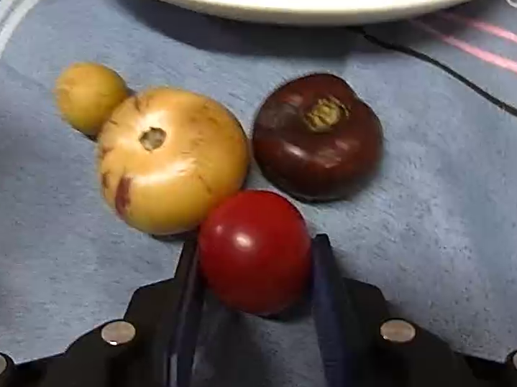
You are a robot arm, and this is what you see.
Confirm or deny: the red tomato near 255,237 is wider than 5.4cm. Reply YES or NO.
NO
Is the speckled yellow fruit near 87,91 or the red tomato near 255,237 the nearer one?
That's the red tomato.
